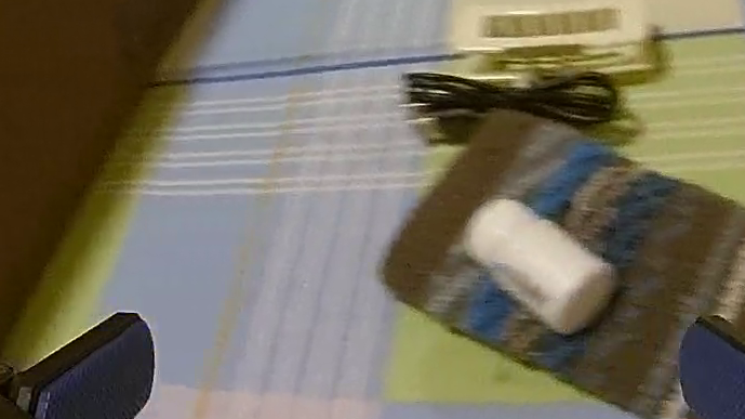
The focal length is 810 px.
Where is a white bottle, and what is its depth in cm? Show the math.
Position in the image: (539, 265)
Endpoints: (471, 217), (601, 312)
Span in the image = √((601 - 471)² + (312 - 217)²) = 161 px
Real span ≈ 5.5 cm
Distance = focal length × real span / span in the image = 810 × 5.5 / 161 = 27.7 cm
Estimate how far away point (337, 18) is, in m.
0.43
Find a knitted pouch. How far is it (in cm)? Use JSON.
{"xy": [722, 262], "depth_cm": 26.3}
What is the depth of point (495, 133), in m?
0.33
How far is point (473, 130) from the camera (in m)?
0.35
